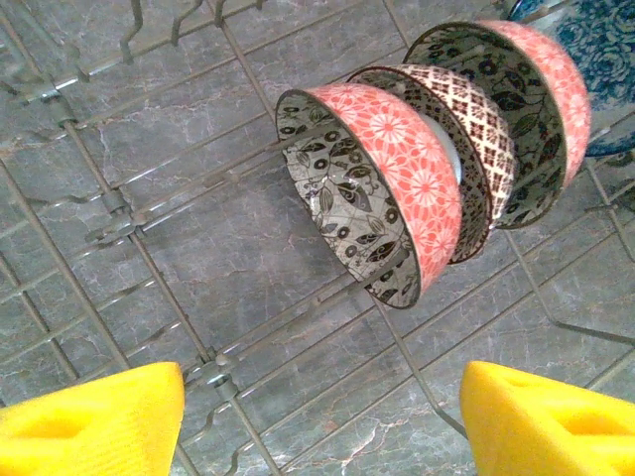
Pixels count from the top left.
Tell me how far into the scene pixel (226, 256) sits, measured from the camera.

10.6in.

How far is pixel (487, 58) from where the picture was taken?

8.9in.

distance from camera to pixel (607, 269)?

13.2in.

